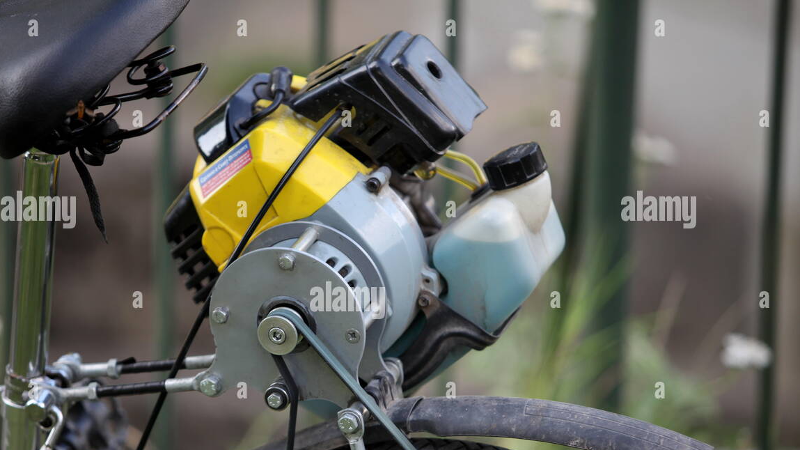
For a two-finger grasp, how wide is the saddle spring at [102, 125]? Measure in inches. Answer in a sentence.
To fit around the saddle spring at [102, 125], the fingers should spread 1.6 inches.
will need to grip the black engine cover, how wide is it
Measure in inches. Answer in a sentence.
Width-wise, the black engine cover comes in at 3.6 inches.
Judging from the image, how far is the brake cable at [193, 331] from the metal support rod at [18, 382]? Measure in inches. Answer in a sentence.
A straight line from the brake cable at [193, 331] to the metal support rod at [18, 382] would be 5.9 inches long.
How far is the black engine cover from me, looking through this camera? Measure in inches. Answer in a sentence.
The black engine cover sits 37.1 inches from the camera.
